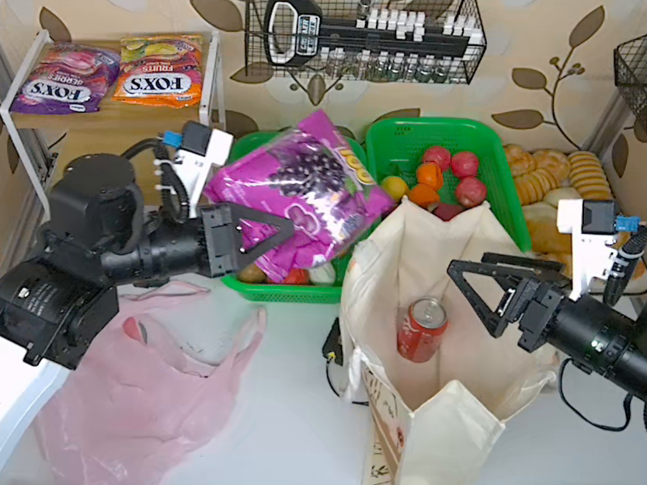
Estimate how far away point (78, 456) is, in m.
0.760
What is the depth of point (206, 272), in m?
0.518
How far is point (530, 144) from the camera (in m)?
1.211
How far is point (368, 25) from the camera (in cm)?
83.9
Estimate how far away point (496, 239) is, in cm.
76.1
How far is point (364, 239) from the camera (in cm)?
76.3
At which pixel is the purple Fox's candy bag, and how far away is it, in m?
(59, 79), 0.844 m
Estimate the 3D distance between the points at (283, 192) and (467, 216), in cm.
32.2
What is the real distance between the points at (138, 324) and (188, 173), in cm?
49.0
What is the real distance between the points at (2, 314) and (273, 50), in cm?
58.6
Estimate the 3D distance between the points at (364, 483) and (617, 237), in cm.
50.8
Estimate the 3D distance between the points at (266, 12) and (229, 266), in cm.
45.3
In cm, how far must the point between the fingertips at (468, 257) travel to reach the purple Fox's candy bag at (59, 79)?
62.9
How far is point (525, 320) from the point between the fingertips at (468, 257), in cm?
8.1
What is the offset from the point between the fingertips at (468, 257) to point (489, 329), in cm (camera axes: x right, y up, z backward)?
-0.7, -5.8, 7.7
